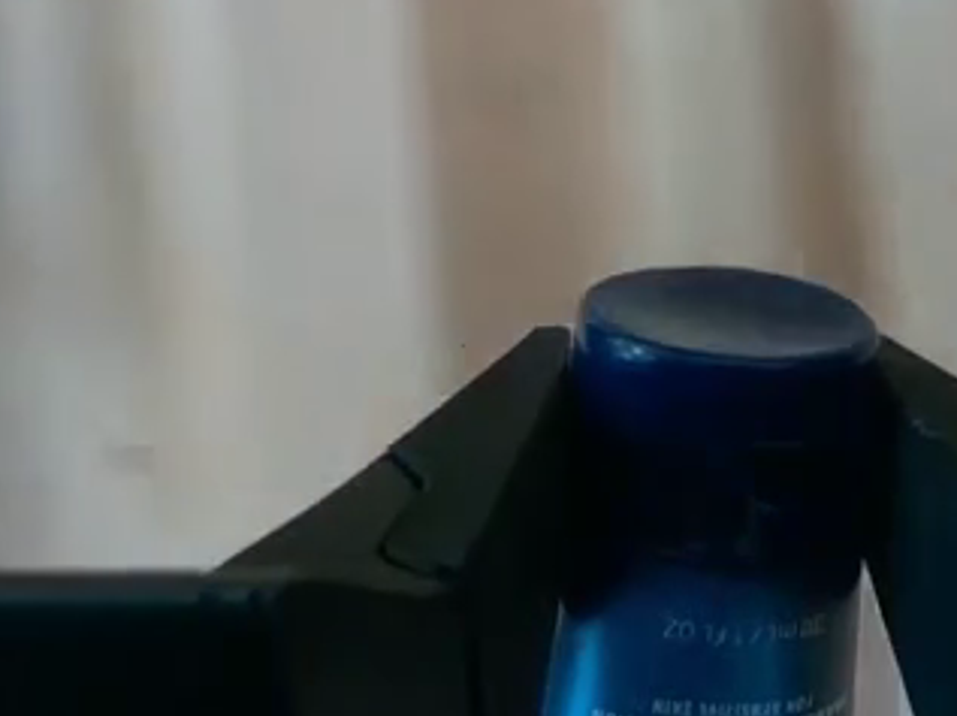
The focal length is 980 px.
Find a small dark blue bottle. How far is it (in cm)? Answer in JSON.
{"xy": [720, 354], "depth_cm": 8.7}
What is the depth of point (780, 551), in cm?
9.0
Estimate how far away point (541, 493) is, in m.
0.083
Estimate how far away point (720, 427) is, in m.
0.087
